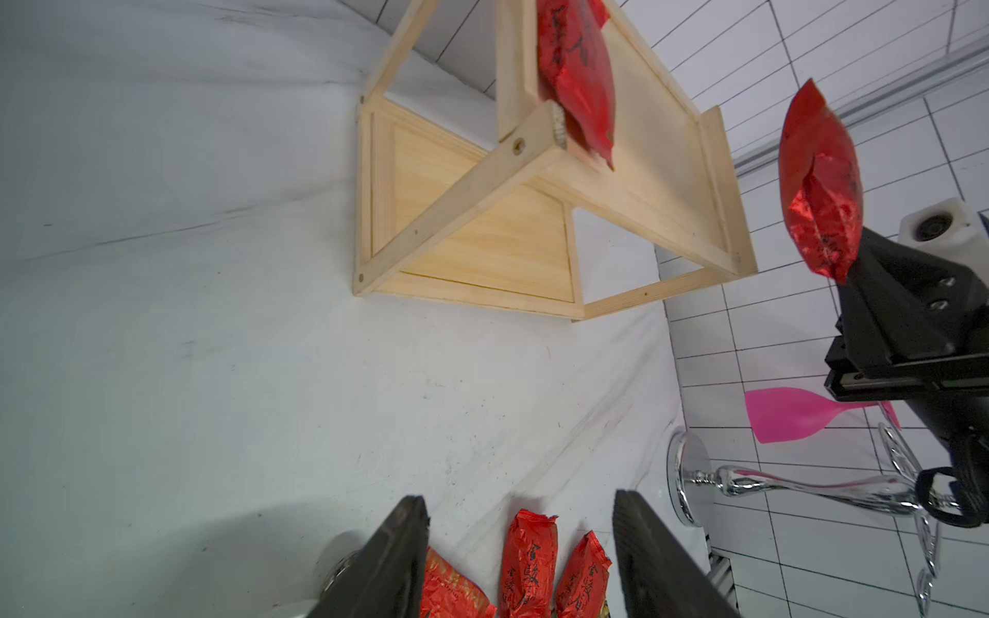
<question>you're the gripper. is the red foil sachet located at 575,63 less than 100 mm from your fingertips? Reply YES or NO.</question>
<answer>NO</answer>
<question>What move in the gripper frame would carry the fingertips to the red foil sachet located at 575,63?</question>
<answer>right 28 mm; up 111 mm; forward 124 mm</answer>
